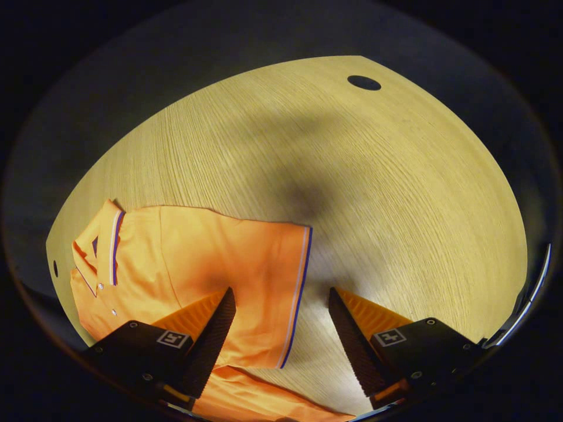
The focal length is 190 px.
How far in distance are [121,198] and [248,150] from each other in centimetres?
18.7

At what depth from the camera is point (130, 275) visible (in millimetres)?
142

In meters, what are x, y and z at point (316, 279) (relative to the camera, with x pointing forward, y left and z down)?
(0.133, -0.027, 0.059)

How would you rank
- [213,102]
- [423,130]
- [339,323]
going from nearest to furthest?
[339,323] < [423,130] < [213,102]

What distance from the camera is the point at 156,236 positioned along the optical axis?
0.159m

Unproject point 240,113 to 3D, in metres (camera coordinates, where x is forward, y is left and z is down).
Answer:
(0.187, 0.046, -0.128)

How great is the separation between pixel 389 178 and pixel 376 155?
0.028m

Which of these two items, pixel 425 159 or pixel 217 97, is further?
pixel 217 97

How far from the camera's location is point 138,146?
205 mm

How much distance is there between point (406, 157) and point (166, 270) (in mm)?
262

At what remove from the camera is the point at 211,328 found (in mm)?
81

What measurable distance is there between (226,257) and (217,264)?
0.011m

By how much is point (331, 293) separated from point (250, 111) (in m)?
0.221

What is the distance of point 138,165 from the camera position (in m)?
0.193

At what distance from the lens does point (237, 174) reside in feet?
0.537

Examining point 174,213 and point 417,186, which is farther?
point 174,213

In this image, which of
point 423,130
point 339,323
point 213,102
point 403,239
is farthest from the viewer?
point 213,102

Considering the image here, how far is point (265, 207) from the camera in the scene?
0.497 feet

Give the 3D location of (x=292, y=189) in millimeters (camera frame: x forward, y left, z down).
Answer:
(152, -9, -20)

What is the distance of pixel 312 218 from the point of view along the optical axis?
0.474 ft

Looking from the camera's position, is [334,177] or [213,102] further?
[213,102]

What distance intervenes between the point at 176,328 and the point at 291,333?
9.3 centimetres

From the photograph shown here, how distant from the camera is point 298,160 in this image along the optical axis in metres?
0.159
